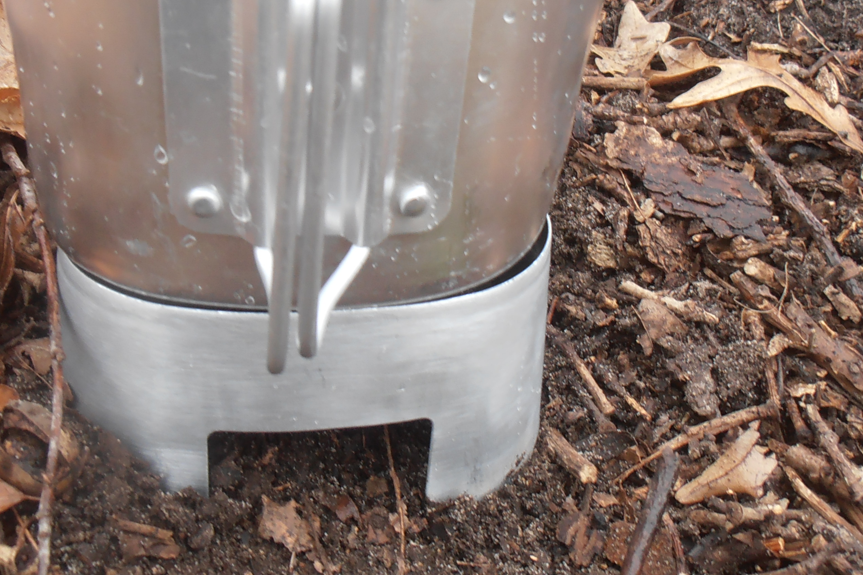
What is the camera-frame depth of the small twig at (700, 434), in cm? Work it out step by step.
Opposite edges: (616, 480), (778, 409)
True span across the view ~ 4.3 cm
Span in pixels = sqrt((778 - 616)**2 + (480 - 409)**2) = 177 px
Focal length ~ 1010 px
Distance = focal length * true span / span in pixels = 1010 * 4.3 / 177 = 24.5 cm
